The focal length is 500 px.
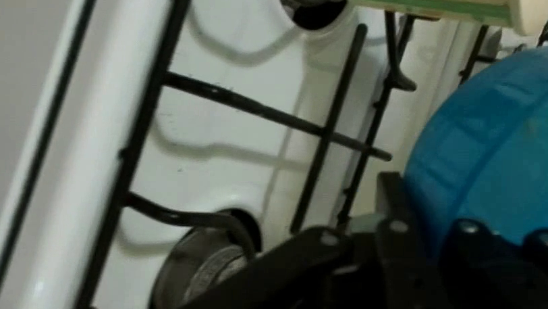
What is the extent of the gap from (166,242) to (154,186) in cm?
4.1

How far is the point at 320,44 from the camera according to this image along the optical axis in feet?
1.157

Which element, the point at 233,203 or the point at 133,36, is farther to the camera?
the point at 233,203

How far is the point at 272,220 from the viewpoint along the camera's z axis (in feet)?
1.217

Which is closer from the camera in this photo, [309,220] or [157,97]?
[157,97]

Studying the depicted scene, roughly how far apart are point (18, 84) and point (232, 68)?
11.0cm

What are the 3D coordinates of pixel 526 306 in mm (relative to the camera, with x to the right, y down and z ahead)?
(46, 28, 87)

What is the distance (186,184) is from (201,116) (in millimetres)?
41

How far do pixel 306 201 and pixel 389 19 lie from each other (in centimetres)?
14.9

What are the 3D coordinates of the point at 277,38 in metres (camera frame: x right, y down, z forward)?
(0.002, -0.074, 0.317)

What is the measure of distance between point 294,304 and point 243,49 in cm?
21.3

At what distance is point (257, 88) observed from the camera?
31.6cm

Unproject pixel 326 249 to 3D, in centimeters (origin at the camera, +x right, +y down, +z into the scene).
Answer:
(1.2, 2.2, 11.5)

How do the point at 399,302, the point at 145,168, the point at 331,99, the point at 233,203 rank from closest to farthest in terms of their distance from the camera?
the point at 399,302, the point at 145,168, the point at 233,203, the point at 331,99

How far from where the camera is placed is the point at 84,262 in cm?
23.0

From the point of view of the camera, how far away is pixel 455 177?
0.425 feet

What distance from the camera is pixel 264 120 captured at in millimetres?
332

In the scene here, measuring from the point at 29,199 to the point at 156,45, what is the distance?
0.293 feet

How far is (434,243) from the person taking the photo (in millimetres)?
126

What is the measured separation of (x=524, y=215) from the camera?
0.649ft

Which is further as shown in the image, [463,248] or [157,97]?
[157,97]

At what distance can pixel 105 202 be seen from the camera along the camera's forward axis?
228 millimetres

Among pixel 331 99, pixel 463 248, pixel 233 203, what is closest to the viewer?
pixel 463 248
